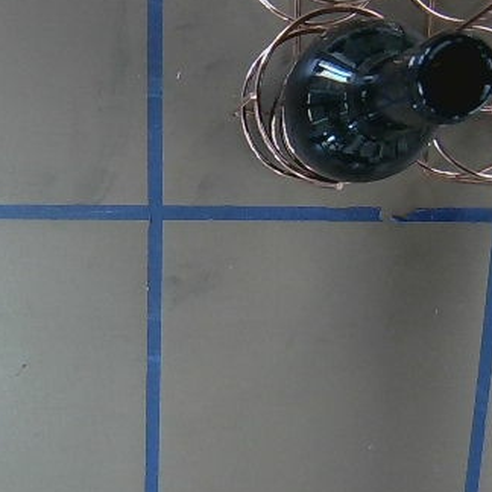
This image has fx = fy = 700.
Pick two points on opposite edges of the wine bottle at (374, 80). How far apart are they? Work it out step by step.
Real size ≈ 6.6 cm
Opposite edges: (332, 29), (427, 144)
Apparent size = √((427 − 332)² + (144 − 29)²) = 149 px
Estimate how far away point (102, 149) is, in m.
0.471
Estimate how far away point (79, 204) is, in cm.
47.8
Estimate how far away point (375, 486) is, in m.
0.521
